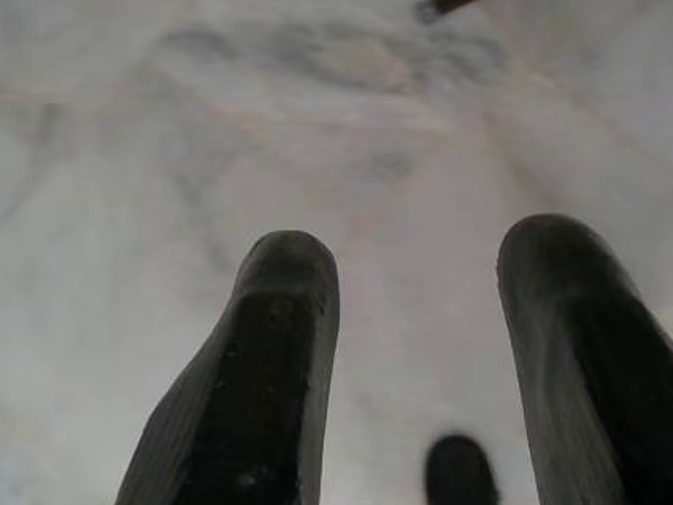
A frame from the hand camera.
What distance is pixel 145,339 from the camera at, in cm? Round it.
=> 70 centimeters.
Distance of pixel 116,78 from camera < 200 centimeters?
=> Yes.
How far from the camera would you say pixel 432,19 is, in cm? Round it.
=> 73 centimeters.
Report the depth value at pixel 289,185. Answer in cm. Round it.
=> 70 centimeters.
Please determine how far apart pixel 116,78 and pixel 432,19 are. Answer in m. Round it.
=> 0.39 meters.
